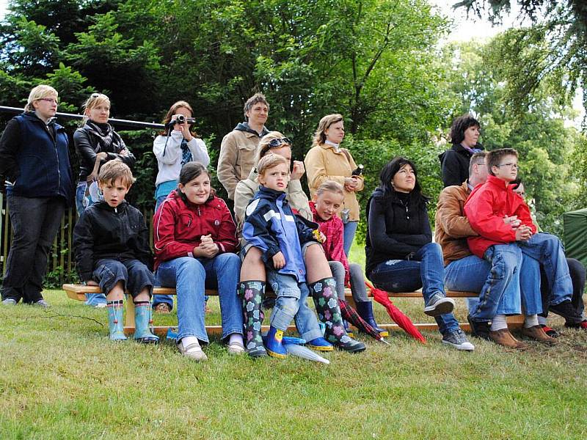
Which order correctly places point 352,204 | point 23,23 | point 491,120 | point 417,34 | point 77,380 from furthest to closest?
point 491,120 → point 417,34 → point 23,23 → point 352,204 → point 77,380

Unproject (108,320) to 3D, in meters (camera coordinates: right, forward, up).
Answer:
(-1.42, 5.04, -0.77)

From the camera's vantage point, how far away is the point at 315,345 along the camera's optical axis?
165 inches

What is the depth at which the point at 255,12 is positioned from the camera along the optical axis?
12.7 m

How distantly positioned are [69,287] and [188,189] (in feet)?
3.37

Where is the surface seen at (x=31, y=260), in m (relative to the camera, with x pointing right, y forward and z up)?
(-2.33, 5.87, -0.36)

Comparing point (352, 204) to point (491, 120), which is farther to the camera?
point (491, 120)

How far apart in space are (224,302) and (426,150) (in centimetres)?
893

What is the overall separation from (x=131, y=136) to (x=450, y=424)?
25.8 ft

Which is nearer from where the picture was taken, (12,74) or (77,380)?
(77,380)

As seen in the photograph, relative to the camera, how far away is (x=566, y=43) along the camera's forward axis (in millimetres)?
10656

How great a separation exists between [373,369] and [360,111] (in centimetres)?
996

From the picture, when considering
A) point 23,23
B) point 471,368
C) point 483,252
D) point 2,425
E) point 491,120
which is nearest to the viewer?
point 2,425

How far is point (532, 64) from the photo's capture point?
41.5 ft

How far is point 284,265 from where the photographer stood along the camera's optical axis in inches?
165

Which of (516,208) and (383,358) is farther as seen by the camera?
(516,208)

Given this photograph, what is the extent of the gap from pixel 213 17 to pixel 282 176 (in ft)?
27.7

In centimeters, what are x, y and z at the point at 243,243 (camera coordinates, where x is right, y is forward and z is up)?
(-33, 440, -15)

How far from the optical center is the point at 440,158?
6.34 m

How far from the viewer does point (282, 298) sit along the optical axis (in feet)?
13.7

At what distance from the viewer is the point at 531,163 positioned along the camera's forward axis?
32094 millimetres

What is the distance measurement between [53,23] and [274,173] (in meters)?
7.98

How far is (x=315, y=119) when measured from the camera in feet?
40.2
